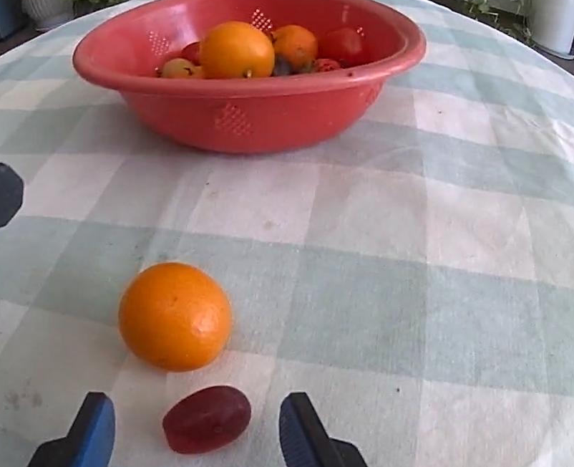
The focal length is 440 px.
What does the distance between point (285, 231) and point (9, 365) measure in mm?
129

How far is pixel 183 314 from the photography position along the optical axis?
0.125 meters

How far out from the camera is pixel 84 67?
18.8 centimetres

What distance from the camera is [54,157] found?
0.783ft

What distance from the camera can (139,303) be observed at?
0.424ft

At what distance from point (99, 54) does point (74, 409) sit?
0.190m

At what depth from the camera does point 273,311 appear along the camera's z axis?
16.3cm

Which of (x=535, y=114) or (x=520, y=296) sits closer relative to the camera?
(x=520, y=296)

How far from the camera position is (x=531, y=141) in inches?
9.91

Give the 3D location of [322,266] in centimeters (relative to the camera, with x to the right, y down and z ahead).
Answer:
(1.5, 1.3, 17.8)

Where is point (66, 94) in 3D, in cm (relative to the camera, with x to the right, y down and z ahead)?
(-16.4, -11.3, 29.8)

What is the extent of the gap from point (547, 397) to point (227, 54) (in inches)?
8.18

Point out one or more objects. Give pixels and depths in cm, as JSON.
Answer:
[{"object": "dark red grape", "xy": [207, 419], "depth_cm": 11.8}, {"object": "red bowl", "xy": [264, 122], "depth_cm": 19.4}]

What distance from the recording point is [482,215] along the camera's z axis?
20.0 cm

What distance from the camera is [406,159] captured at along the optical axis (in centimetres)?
22.7

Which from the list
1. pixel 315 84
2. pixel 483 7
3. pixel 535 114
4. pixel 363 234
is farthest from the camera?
pixel 483 7

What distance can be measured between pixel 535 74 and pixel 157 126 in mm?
332

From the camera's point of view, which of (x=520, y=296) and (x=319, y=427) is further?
(x=520, y=296)
